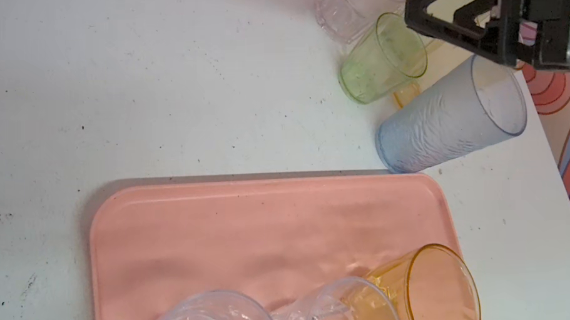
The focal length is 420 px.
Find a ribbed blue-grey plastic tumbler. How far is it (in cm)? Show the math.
Location: (470, 110)
Opposite edges: (437, 82), (463, 154)
Size in pixels = √((463 − 437)² + (154 − 82)²) = 77 px
Real size ≈ 7.0 cm
Distance from the camera = focal length × real size ÷ size in pixels = 420 × 7.0 ÷ 77 = 38.2 cm
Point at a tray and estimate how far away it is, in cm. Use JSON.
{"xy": [265, 239], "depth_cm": 36.1}
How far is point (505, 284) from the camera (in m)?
0.528
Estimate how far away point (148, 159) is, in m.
0.332
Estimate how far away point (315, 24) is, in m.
0.498
